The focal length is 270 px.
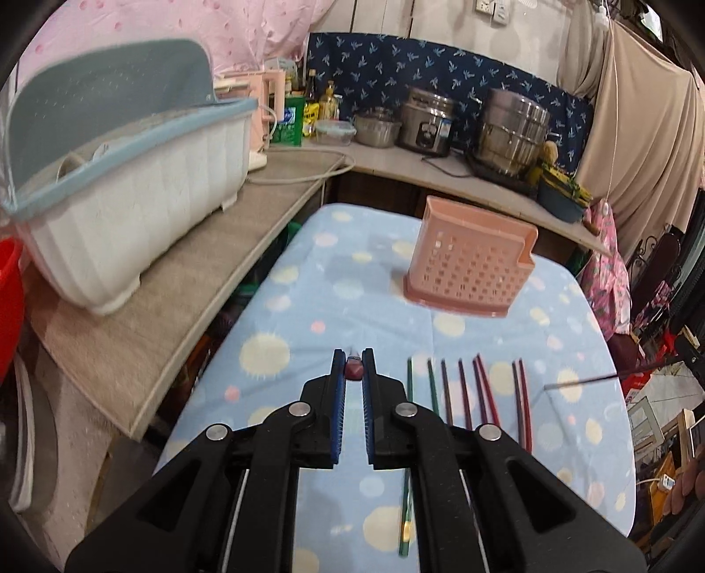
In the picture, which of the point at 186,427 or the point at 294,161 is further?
the point at 294,161

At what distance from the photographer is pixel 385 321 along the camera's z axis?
0.37m

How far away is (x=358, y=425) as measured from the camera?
0.26 meters

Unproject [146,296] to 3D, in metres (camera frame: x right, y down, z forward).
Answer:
(-0.251, 0.013, 0.259)

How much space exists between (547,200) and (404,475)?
1.01 meters

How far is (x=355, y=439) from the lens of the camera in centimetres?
24.8

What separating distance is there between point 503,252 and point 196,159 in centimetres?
41.9

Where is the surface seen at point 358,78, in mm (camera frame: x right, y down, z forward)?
(26, -989, 1015)

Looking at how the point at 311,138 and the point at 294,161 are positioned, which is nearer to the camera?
the point at 294,161

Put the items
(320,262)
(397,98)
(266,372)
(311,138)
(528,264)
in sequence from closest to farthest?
1. (266,372)
2. (528,264)
3. (320,262)
4. (311,138)
5. (397,98)

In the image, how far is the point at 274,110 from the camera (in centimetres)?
60.1

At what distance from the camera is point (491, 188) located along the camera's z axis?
815 millimetres

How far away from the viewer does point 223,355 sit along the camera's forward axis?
29.8 cm

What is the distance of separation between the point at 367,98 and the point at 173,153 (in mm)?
1182

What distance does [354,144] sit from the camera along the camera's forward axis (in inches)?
36.46

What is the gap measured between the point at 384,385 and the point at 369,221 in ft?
1.67

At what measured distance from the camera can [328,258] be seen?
0.45m

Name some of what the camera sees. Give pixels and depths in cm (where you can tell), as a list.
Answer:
- dark red chopstick [353, 373]
- spotted blue tablecloth [308, 309]: 36.9 cm
